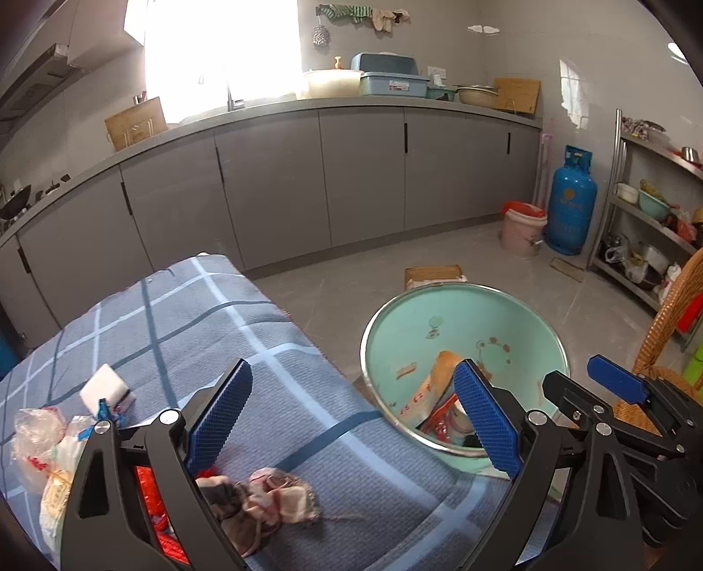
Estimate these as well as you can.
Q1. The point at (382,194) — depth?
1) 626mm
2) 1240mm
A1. 2)

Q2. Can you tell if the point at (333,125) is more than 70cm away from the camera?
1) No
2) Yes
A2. 2)

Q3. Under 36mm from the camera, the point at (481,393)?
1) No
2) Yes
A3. 1)

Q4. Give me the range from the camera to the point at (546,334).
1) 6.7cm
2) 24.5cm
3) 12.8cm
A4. 2)

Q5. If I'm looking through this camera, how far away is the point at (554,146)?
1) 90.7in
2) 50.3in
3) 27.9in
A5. 2)

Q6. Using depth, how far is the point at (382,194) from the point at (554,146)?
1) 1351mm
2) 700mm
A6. 1)

